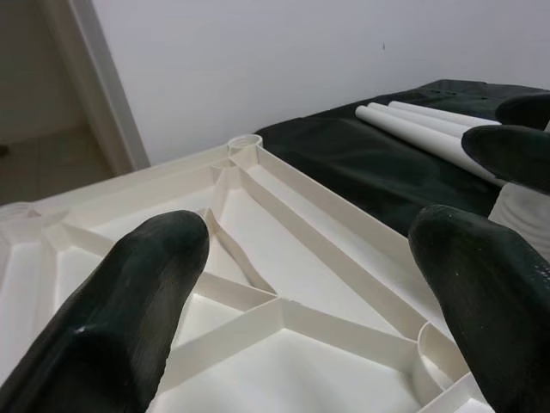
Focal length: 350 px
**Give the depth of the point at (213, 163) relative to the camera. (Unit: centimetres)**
Roughly 46.1 cm.

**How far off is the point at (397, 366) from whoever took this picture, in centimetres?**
Roughly 20.8 cm.

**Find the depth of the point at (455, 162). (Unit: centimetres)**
Roughly 42.0 cm.

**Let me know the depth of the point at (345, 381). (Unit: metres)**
Roughly 0.209 m.

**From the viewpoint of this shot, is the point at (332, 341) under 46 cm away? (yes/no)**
Yes.

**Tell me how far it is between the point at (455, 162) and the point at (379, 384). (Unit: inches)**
Roughly 12.3 in.

